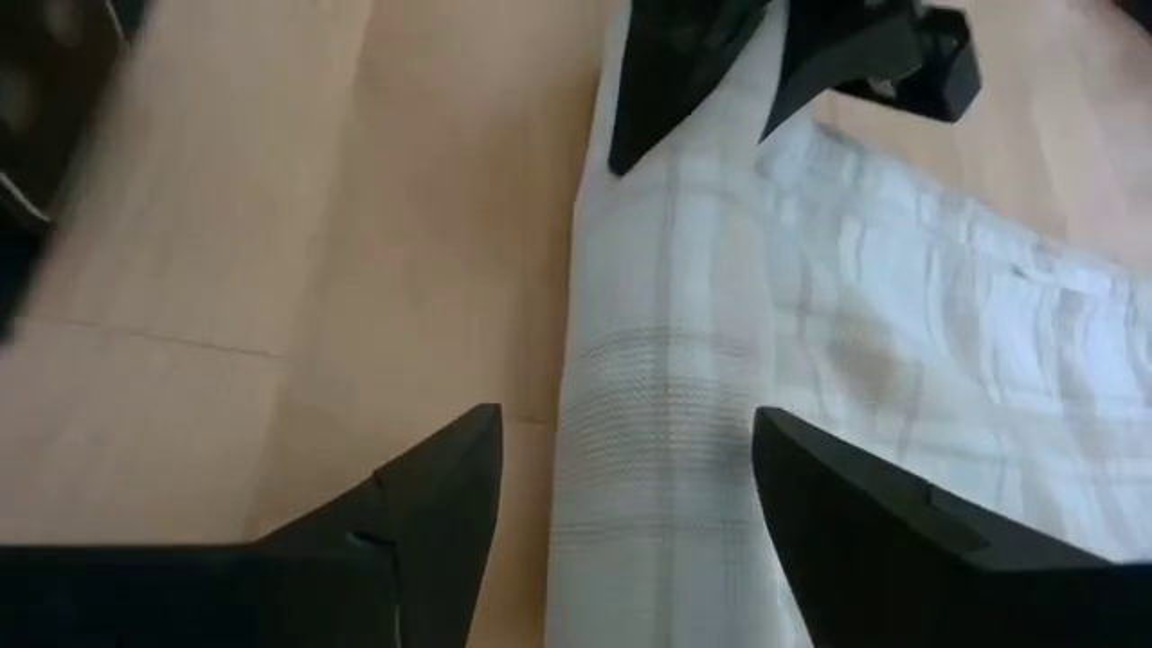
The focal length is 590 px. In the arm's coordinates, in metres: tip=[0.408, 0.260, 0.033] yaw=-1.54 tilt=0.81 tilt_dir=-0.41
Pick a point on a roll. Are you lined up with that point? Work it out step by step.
Roll: pixel (627, 432)
Spot straight below the gripper: (581, 444)
Offset right in the image ≈ 0.007 m
Offset up in the image ≈ 0.002 m
Image right, in the arm's axes = (cos(yaw), sin(yaw)) = (cos(-1.54), sin(-1.54)) = (0.031, -1.000)
Image up, in the arm's axes = (-sin(yaw), cos(yaw)) = (1.000, 0.031)
Move = offset right × image right + offset up × image up = 0.007 × (0.031, -1.000) + 0.002 × (1.000, 0.031) = (0.002, -0.007) m
Target = tip + move = (0.408, 0.260) + (0.002, -0.007) = (0.410, 0.253) m
Distance to move = √(0.002² + (-0.007)²) = 0.007 m
Lined up (within 0.02 m)? 0.007 < 0.02, so yes
